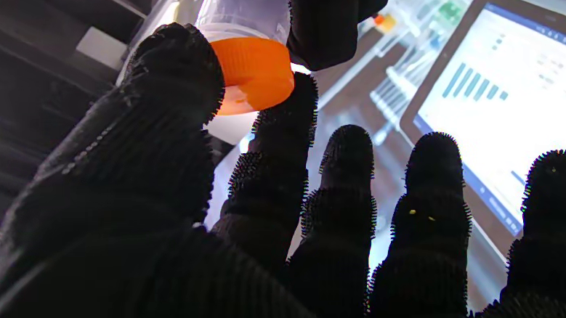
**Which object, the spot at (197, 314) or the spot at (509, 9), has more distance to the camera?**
The spot at (509, 9)

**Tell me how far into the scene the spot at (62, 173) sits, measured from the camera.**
Approx. 2.7 inches

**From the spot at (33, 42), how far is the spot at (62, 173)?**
Approx. 169.3 inches

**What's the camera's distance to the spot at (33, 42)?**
Approx. 142.5 inches

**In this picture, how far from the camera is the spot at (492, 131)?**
Approx. 26.9 inches

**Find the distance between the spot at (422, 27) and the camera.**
Approx. 35.7 inches

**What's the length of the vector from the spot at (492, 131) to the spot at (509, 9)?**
Approx. 11.0 inches

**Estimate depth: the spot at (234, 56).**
Approx. 4.5 inches

